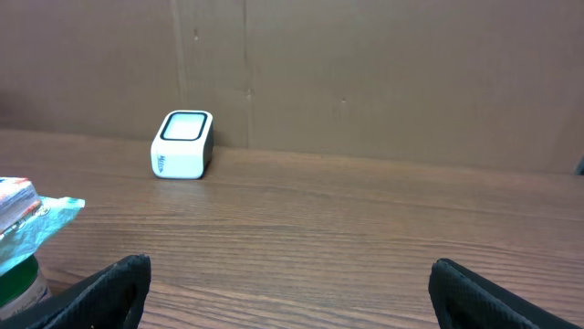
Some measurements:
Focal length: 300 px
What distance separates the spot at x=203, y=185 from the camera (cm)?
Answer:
50.1 centimeters
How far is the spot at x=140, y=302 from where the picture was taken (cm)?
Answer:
9.2 centimeters
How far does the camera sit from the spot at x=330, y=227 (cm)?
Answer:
40.9 centimeters
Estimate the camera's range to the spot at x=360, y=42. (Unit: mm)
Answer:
533 millimeters
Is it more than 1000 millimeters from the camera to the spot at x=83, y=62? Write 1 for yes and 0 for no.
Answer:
0
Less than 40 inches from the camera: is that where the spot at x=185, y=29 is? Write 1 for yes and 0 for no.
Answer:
1
